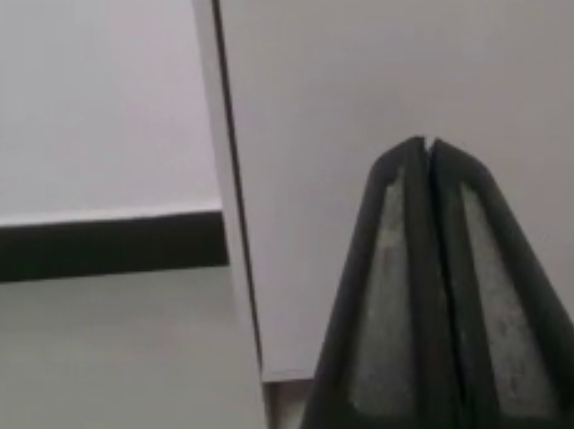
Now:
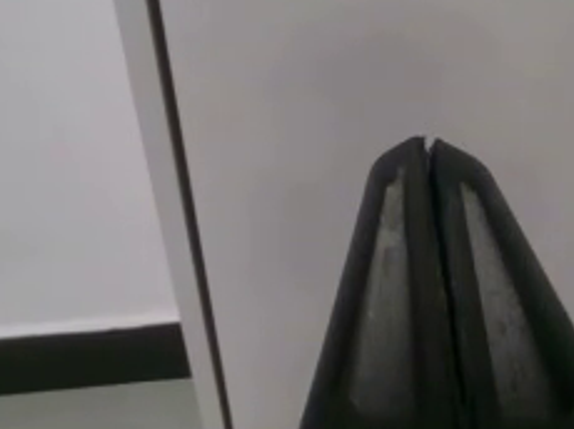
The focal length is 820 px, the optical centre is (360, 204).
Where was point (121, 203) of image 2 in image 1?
[151, 99]
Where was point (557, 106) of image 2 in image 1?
out of view
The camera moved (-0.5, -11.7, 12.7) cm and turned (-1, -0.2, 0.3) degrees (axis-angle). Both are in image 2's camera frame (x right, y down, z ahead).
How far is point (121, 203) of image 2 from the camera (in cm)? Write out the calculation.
Same point in image 1: (151, 99)
Lens distortion: small
With the camera's turn undone = (151, 99) rotated by (1, 0.2, -0.3) degrees = (153, 86)
Shift in y = 86 − 203 = -117 px
Pixels from centre = 86 − 204 = -118 px
Depth = (focal length × move down − pixels from centre × move ahead) / shift = (820 × (-11.7) − (-118) × 12.7) / (-117) = (-9594 − (-1498.6)) / (-117) = -8095.4 / (-117) = 69.2 cm
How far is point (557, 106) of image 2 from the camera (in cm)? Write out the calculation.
Same point in image 1: out of view, so can't triangulate
Depth ≈ 29.1 cm
